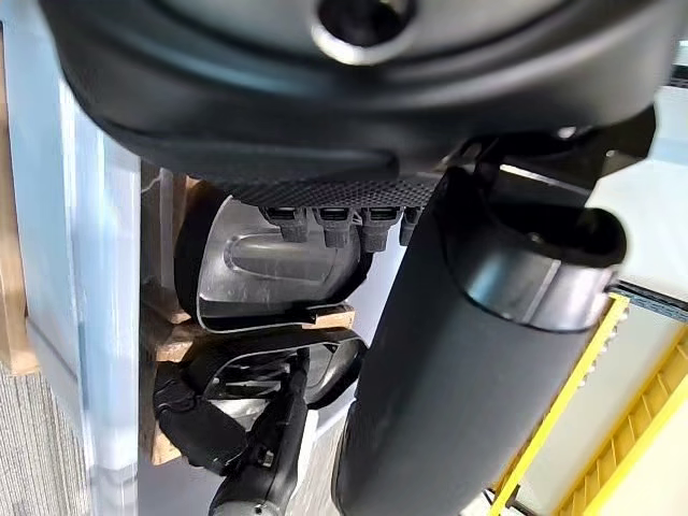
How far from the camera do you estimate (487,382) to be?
0.06 meters

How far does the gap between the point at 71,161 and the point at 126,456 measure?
16.7 centimetres

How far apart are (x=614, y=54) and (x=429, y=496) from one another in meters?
0.08

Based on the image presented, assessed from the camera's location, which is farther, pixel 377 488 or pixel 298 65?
pixel 377 488

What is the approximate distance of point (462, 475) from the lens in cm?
6.8

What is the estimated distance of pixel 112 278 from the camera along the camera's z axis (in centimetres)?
15.4

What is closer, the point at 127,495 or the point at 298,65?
the point at 298,65

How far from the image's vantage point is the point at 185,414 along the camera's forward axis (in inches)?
10.41

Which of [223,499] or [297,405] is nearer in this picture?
[223,499]

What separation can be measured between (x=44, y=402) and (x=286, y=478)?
2.019ft

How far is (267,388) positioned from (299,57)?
348mm

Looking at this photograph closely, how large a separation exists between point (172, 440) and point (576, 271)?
308mm

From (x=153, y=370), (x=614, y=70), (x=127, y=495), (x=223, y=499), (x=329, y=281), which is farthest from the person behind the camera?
(x=329, y=281)

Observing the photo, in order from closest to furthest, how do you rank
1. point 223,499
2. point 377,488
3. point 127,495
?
point 377,488, point 127,495, point 223,499

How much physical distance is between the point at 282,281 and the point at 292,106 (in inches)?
13.56

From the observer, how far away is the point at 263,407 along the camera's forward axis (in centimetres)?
33.8

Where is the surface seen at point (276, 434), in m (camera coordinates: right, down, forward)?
(-0.071, 0.140, 0.278)

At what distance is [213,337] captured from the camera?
32.2 cm

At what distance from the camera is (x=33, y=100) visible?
170mm

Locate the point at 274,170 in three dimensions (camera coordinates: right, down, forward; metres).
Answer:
(-0.016, -0.019, 0.061)

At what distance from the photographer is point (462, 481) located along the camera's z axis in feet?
0.23

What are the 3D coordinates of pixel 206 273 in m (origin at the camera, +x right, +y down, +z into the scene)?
(-0.150, 0.002, 0.318)

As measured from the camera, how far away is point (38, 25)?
0.501ft
